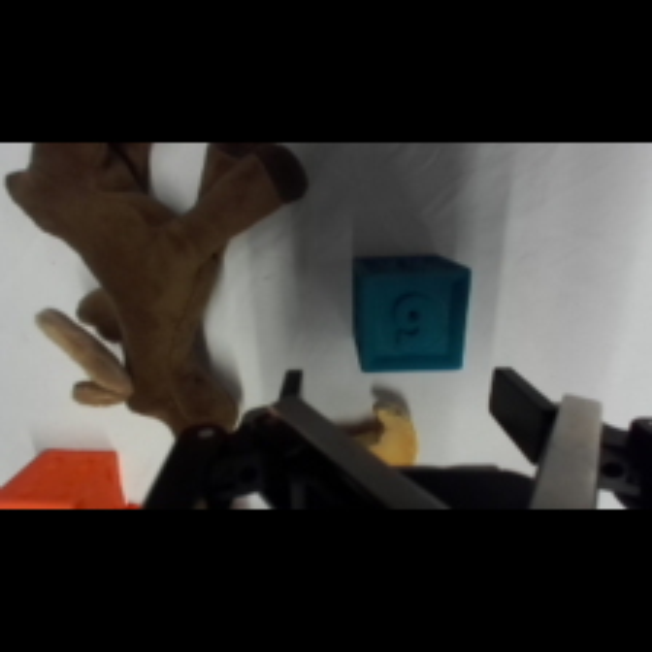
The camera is 0.228 m above the work surface.
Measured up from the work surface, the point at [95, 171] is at 0.042 m.
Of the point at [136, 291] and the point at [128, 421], the point at [136, 291] is higher.
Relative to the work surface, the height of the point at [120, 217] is 0.048 m.
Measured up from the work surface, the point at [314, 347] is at 0.000 m.
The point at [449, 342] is 0.048 m above the work surface.
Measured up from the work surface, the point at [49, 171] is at 0.047 m.
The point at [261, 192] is 0.039 m above the work surface.
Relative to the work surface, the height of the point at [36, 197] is 0.045 m.
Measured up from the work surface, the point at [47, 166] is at 0.047 m.
